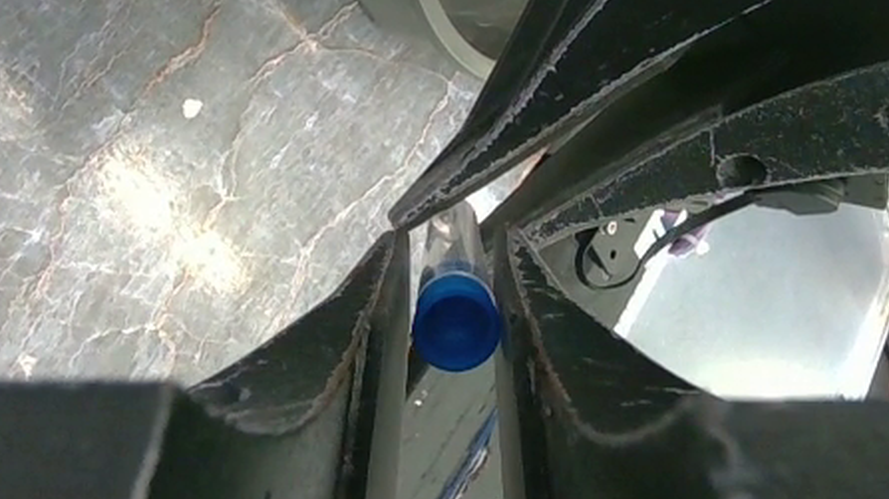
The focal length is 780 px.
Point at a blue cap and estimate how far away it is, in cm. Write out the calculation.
Position in the image: (458, 319)
Endpoints: (456, 273), (456, 370)
Size in the image = 370 − 273 = 97 px
Physical size ≈ 1.5 cm
Distance from the camera = focal length × physical size ÷ size in the image = 780 × 1.5 ÷ 97 = 12.1 cm
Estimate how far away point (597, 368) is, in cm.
8.1
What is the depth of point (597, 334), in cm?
9.2
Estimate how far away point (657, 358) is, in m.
0.524
